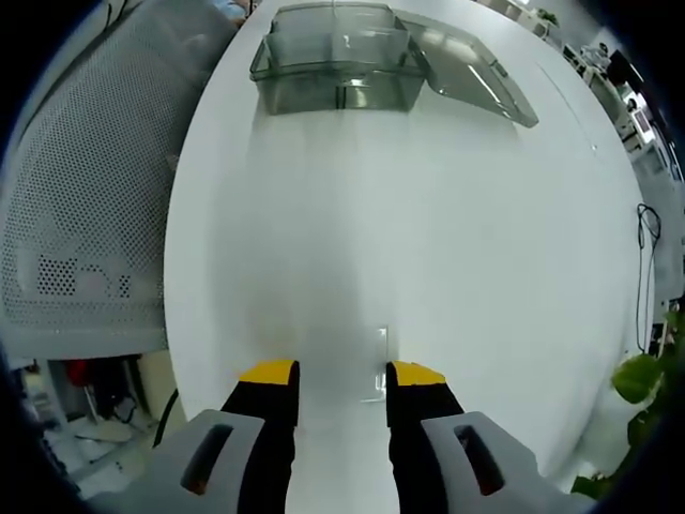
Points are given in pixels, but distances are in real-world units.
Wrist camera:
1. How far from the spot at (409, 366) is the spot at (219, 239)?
5.1 inches
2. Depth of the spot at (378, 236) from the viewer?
5.1 inches
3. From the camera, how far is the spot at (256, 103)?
5.6 inches
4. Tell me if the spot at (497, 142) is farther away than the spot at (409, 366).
Yes
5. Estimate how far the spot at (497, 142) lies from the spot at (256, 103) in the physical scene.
8.1 inches
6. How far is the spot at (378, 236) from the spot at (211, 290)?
4.3 inches
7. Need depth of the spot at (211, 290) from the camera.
4.9 inches
